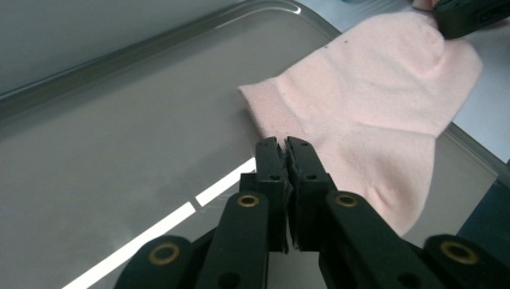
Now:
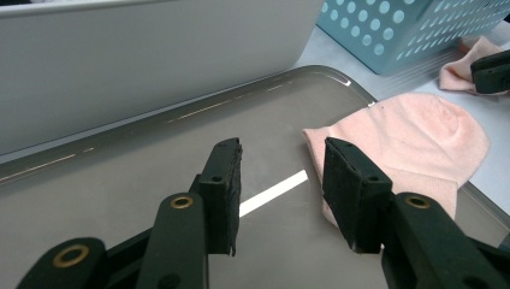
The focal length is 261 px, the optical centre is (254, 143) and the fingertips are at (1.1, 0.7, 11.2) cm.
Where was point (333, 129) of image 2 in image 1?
[282, 80]
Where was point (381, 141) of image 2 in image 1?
[344, 88]
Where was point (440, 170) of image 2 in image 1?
[418, 115]
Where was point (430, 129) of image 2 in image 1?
[407, 60]
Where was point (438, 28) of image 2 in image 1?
out of view
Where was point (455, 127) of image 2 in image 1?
[441, 51]
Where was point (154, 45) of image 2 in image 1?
out of view
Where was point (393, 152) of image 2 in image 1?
[360, 99]
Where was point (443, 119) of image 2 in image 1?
[426, 44]
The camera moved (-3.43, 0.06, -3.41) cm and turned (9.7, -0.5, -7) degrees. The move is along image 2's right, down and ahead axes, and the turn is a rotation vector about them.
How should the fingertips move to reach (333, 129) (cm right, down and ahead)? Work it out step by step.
In image 1: (282, 80)
Lens distortion: small
Corrected for the turn = (282, 80) rotated by (-9.7, 0.5, 7) degrees = (288, 129)
Parallax in x = 288 - 333 = -45 px
Pixels from centre = 288 - 254 = 34 px
Depth = (focal length * move right - pixels from centre * move ahead) / parallax = (261 * (-3.43) - 34 * (-3.41)) / (-45) = (-895.23 - (-115.94)) / (-45) = -779.29 / (-45) = 17.3 cm
Right of the camera = (x - centre x) * depth / focal length = (333 - 254) * 17.3 / 261 = 5.2 cm
Down from the camera = (y - centre y) * depth / focal length = (129 - 143) * 17.3 / 261 = -0.9 cm
Offset = (right, down, depth) - fingertips = (5.2, -0.9, 17.3) - (1.1, 0.7, 11.2) = (4.1, -1.6, 6.1) cm
Would the fingertips close on that exact spot? no
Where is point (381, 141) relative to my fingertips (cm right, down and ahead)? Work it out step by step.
In image 1: (344, 88)
Lens distortion: small
Corrected for the turn = (344, 88) rotated by (-9.7, 0.5, 7) degrees = (348, 144)
Parallax in x = 348 - 381 = -33 px
Pixels from centre = 348 - 254 = 94 px
Depth = (focal length * move right - pixels from centre * move ahead) / parallax = (261 * (-3.43) - 94 * (-3.41)) / (-33) = (-895.23 - (-320.54)) / (-33) = -574.69 / (-33) = 17.4 cm
Right of the camera = (x - centre x) * depth / focal length = (381 - 254) * 17.4 / 261 = 8.5 cm
Down from the camera = (y - centre y) * depth / focal length = (141 - 143) * 17.4 / 261 = -0.1 cm
Offset = (right, down, depth) - fingertips = (8.5, -0.1, 17.4) - (1.1, 0.7, 11.2) = (7.4, -0.8, 6.2) cm
Would the fingertips close on that exact spot? no
